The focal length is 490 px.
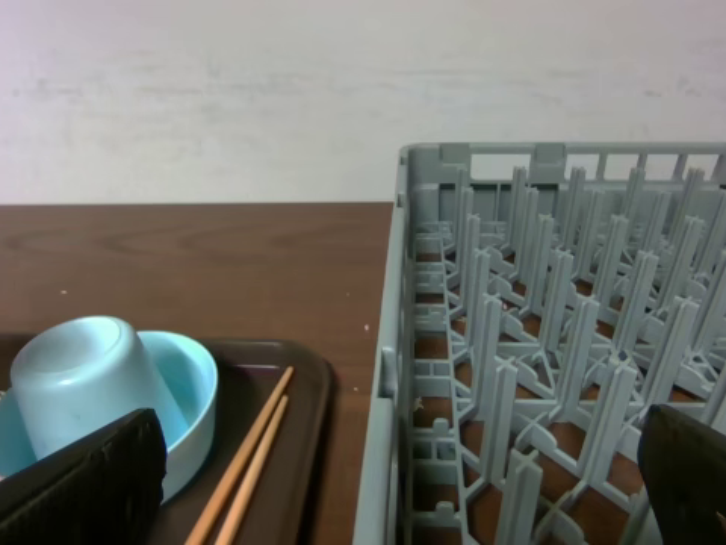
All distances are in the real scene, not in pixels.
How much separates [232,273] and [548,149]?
1.087ft

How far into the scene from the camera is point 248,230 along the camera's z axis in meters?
0.561

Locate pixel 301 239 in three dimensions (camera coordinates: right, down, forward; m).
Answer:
(-0.065, -0.035, 0.537)

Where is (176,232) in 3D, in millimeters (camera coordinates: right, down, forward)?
(-210, -45, 565)

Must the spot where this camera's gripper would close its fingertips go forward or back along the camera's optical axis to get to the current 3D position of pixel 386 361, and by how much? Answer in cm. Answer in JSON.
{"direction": "forward", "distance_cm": 12.2}

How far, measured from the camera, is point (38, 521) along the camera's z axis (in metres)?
0.066

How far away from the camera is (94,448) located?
0.257ft

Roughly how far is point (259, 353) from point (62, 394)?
142mm

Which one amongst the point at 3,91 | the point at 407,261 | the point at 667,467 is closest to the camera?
the point at 667,467

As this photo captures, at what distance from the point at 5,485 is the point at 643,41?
612mm

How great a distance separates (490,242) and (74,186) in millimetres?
522

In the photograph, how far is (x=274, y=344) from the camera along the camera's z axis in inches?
14.72

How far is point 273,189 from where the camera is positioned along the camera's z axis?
2.021 feet

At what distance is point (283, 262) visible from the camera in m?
0.497

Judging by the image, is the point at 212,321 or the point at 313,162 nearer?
the point at 212,321

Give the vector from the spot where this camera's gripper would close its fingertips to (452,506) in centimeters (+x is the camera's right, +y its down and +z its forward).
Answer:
(4.0, 8.2, 14.6)

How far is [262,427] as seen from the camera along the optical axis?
12.29 inches

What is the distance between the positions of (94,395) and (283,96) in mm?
406

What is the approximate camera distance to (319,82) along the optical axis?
0.548 meters

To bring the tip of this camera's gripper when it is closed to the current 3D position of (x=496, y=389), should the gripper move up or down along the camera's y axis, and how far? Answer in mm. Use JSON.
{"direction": "down", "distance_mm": 21}

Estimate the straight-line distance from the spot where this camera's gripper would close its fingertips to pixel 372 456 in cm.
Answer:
8.1

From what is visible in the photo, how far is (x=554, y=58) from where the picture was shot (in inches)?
20.16

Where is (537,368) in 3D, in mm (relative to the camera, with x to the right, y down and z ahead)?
(120, 66, 330)

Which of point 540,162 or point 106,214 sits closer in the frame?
point 540,162

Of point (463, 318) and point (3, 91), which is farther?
point (3, 91)

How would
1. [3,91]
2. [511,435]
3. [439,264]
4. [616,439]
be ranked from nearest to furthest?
[616,439] → [511,435] → [439,264] → [3,91]

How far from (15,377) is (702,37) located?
64.6 centimetres
